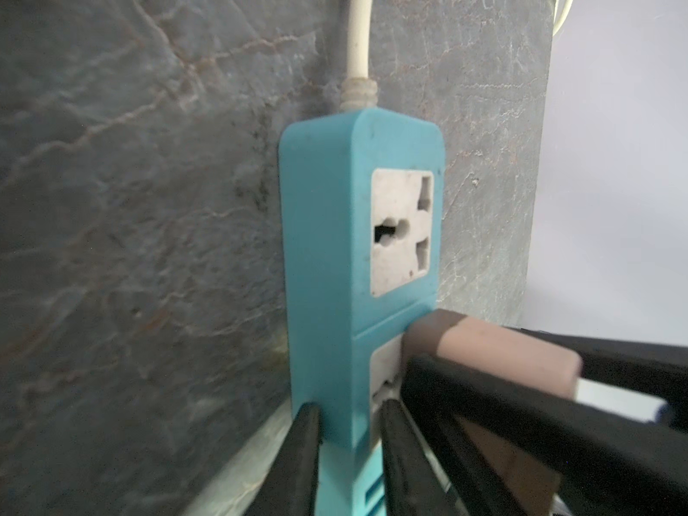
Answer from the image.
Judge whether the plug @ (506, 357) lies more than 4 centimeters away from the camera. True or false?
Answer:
True.
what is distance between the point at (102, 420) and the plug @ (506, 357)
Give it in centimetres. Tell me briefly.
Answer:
Roughly 10.1 centimeters in a straight line.
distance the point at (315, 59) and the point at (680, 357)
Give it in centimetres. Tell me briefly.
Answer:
Somewhere around 13.1 centimeters.
